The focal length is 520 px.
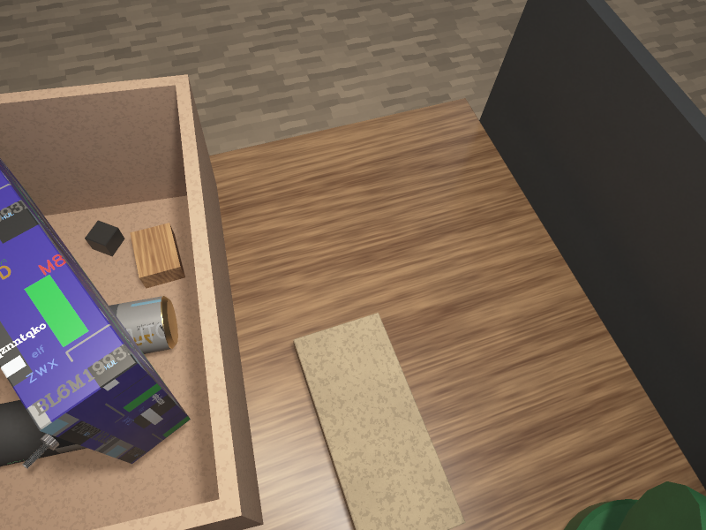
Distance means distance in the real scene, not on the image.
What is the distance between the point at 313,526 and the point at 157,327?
9.13 inches

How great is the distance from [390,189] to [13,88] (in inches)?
61.38

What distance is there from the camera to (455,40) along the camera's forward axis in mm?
1899

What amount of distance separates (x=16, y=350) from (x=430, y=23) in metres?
1.956

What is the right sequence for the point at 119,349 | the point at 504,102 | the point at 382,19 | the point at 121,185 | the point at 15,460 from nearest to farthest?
1. the point at 119,349
2. the point at 15,460
3. the point at 121,185
4. the point at 504,102
5. the point at 382,19

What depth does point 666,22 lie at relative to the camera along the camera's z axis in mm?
2038

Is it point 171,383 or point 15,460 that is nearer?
point 15,460

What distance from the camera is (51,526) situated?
452 millimetres

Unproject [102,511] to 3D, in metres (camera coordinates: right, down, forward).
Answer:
(-0.221, 0.217, 0.460)

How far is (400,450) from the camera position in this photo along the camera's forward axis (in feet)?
1.584

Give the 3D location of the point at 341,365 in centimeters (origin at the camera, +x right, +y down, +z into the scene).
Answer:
(-1.2, 9.9, 51.7)

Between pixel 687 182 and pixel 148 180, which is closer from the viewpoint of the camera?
pixel 687 182

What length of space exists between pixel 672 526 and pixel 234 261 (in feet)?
1.506

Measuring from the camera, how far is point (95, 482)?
0.470 m

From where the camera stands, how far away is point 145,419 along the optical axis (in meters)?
0.369

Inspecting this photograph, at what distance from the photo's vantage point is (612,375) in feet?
1.826

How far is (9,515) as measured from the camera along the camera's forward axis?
1.486 feet
